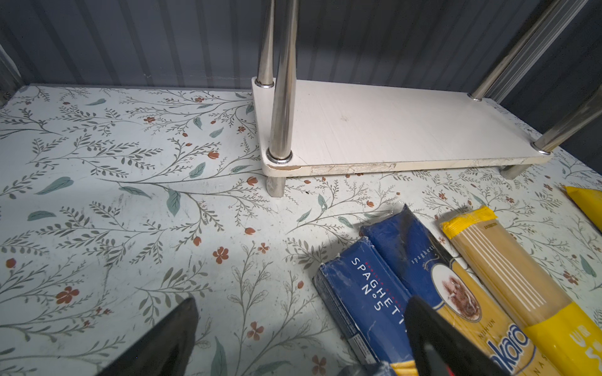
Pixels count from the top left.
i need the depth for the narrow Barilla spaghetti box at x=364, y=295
approx. 188 mm

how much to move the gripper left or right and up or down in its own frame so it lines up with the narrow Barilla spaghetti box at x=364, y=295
58 mm to the right, 78 mm down

